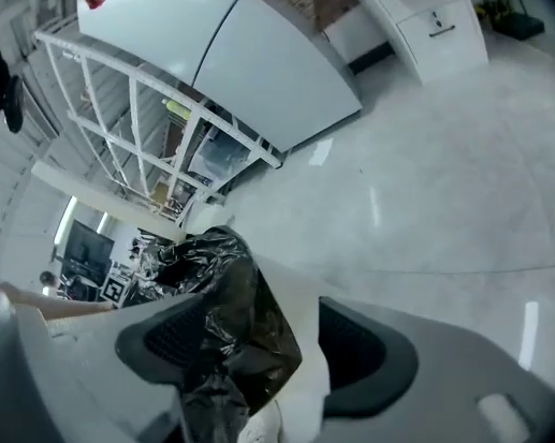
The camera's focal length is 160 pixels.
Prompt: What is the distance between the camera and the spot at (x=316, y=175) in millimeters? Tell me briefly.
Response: 739 millimeters, roughly.

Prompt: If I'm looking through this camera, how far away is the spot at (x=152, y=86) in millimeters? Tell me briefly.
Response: Around 547 millimeters.

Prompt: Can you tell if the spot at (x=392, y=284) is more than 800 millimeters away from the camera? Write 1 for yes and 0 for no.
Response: 0

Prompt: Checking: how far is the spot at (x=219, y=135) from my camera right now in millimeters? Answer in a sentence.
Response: It's roughly 919 millimeters from the lens.

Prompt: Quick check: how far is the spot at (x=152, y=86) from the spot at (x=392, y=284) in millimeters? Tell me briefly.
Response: Best guess: 1264 millimeters.

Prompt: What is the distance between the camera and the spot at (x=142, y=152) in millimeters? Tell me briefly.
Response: 1199 millimeters, roughly.

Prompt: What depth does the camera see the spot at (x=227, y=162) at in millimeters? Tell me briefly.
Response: Roughly 1015 millimeters from the viewpoint.

